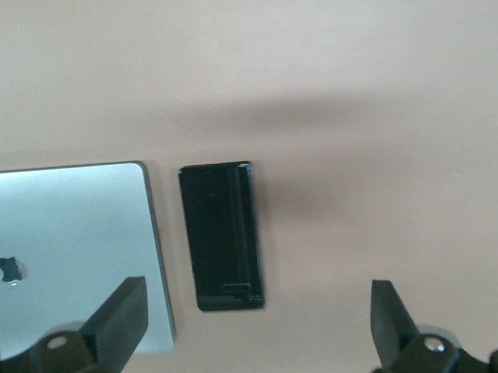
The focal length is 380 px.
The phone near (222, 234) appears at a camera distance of 38.2 cm.
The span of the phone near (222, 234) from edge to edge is 7.0 cm.
